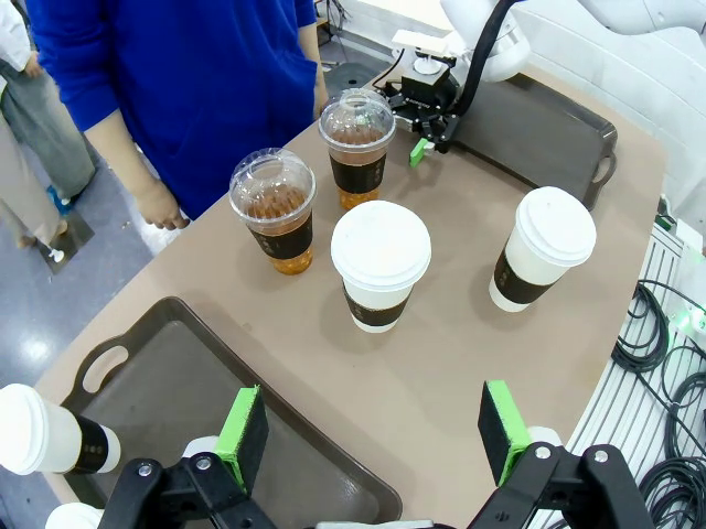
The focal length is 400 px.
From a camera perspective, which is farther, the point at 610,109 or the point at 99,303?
the point at 99,303

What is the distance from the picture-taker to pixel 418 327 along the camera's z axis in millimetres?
486

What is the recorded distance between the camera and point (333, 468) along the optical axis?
0.41 metres

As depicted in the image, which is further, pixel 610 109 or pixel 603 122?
pixel 610 109

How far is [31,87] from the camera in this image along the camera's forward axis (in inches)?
44.62

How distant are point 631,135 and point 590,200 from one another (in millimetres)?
289

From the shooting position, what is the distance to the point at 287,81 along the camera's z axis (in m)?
0.65

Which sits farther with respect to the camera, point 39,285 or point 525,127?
point 39,285

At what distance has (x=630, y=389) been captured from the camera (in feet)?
1.85

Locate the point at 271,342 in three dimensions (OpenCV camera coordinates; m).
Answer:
(-0.099, 0.088, 0.480)

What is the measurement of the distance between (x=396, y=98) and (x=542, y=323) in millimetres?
381

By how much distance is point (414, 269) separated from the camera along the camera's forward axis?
0.34 m

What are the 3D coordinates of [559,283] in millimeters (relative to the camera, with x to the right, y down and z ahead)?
(291, 19, 510)

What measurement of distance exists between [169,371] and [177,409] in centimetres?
5.0

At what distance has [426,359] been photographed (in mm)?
466

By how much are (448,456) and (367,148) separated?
1.184 feet

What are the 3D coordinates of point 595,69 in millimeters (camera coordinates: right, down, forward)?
(917, -759, 1180)

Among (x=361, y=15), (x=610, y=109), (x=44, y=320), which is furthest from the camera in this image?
(x=361, y=15)

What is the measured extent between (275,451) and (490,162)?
518 millimetres

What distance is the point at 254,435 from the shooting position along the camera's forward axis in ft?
0.40

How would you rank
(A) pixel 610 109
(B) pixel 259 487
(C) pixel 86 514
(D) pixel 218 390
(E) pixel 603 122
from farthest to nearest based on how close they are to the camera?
(A) pixel 610 109 → (E) pixel 603 122 → (D) pixel 218 390 → (B) pixel 259 487 → (C) pixel 86 514

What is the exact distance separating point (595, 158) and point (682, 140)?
0.94 meters

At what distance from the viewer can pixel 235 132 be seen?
2.179 ft
